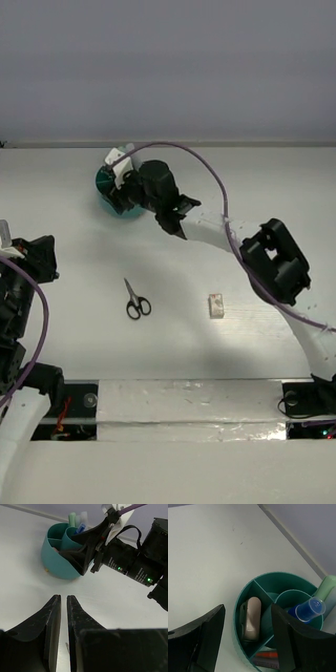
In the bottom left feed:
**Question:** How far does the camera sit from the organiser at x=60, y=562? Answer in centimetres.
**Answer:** 46.7 centimeters, roughly.

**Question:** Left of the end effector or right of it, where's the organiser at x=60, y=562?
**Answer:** Left, as far as I can tell.

